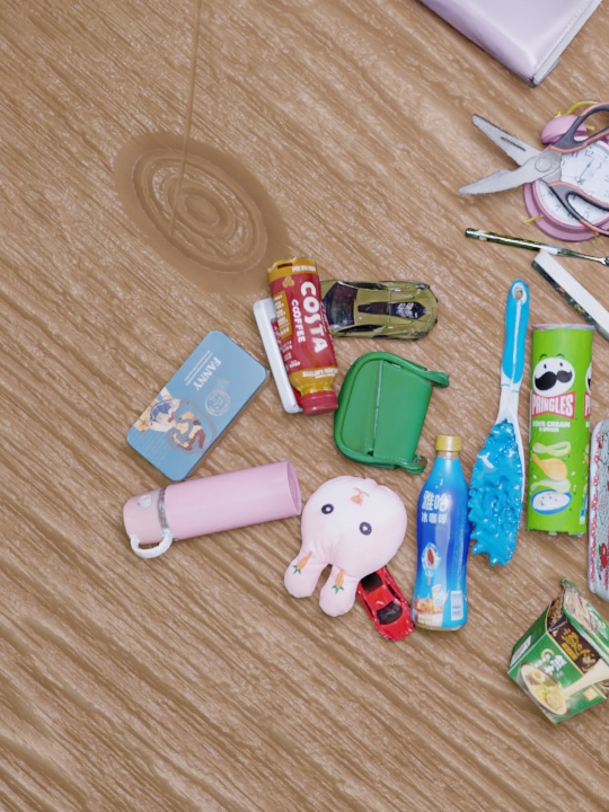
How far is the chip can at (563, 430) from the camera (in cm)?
116.5
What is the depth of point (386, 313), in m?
1.174
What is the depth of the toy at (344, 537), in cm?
118.0
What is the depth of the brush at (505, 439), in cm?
116.7
